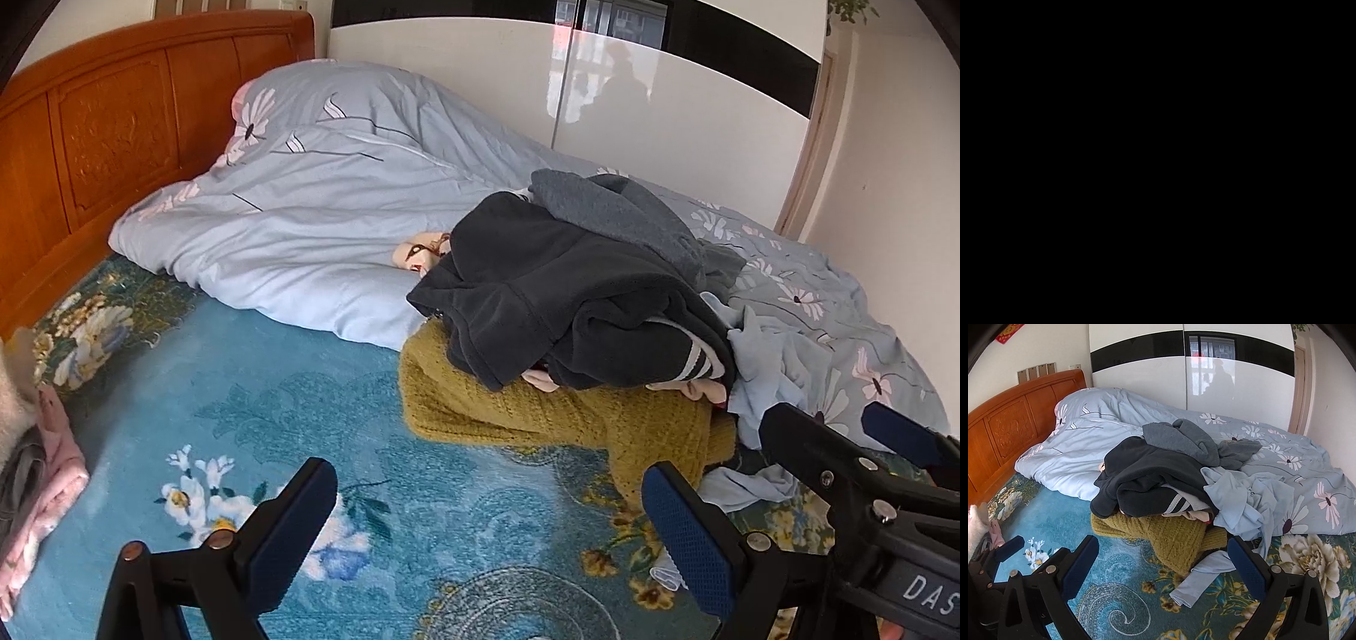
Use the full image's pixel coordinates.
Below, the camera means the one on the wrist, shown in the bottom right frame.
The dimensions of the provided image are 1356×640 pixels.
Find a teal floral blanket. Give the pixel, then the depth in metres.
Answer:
[1050,510], 0.420 metres

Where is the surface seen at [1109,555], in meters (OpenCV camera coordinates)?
(-0.117, 0.163, 0.298)

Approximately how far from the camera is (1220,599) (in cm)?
20.3

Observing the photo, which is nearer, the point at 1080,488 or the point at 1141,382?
the point at 1080,488

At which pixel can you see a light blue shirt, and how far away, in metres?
(1237, 500), 0.242 metres

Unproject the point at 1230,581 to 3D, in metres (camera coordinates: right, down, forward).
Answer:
(0.134, 0.189, 0.228)

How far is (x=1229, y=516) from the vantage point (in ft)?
0.788

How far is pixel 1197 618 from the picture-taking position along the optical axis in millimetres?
180

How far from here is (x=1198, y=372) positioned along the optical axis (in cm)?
106.7

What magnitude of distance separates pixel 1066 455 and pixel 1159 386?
1117mm

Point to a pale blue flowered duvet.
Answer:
(1312, 483)

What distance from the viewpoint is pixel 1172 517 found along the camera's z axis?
26.4 centimetres

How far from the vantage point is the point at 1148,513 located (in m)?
0.236

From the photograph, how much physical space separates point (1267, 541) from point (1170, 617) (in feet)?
0.787

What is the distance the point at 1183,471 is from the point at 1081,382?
1.520 m

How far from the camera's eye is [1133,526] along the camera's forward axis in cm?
29.4

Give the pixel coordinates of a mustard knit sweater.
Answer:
(1163, 535)

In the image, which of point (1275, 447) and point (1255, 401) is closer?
point (1275, 447)

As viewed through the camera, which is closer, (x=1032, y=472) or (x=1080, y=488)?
(x=1080, y=488)

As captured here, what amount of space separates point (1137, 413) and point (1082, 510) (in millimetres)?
611

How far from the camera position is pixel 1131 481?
0.810 feet

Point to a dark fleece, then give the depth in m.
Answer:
(1142, 475), 0.245 m
